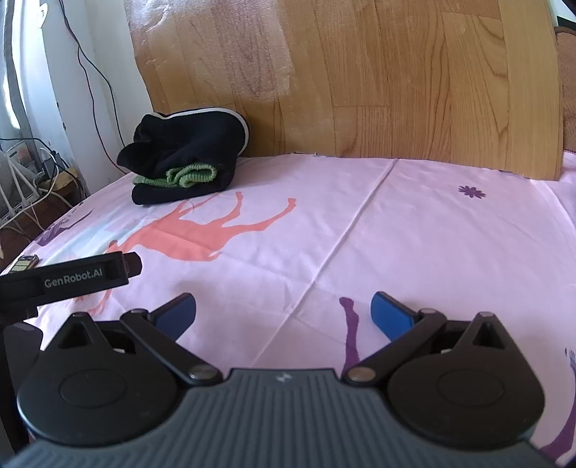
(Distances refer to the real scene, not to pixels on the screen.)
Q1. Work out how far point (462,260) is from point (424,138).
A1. Looks like 23 cm.

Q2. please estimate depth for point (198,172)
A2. Approximately 33 cm.

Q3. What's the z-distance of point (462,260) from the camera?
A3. Approximately 17 cm.

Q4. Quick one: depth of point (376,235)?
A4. Around 21 cm.

